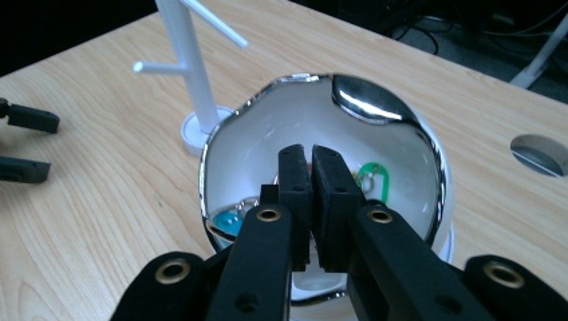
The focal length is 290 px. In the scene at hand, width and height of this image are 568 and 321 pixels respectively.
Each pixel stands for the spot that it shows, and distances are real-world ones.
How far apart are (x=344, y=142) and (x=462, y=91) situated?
20.3 cm

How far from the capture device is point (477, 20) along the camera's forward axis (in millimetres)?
1262

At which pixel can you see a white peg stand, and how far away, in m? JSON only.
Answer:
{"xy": [190, 66], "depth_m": 0.222}

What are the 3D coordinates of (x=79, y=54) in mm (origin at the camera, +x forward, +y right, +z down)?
(411, -290, -151)

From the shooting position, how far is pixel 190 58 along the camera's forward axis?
218 mm

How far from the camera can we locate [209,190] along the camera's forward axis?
16.7cm

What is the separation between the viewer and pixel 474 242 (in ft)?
0.70

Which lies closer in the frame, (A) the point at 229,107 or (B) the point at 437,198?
(B) the point at 437,198

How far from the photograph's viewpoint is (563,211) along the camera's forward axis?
0.22 m

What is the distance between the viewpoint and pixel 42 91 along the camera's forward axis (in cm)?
36.0

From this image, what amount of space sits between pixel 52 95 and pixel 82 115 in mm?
68

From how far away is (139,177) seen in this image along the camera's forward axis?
26.8cm

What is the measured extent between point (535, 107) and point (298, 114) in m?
0.27

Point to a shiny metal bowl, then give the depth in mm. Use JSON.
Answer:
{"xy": [429, 146], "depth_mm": 133}

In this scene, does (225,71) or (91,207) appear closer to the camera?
(91,207)

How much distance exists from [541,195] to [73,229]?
0.38m

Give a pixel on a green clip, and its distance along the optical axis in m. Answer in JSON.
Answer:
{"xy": [370, 179], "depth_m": 0.197}

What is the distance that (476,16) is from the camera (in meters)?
1.27

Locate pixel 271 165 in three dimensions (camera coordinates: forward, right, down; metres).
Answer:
(0.196, -0.008, 0.003)

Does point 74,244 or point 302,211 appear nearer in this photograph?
point 302,211
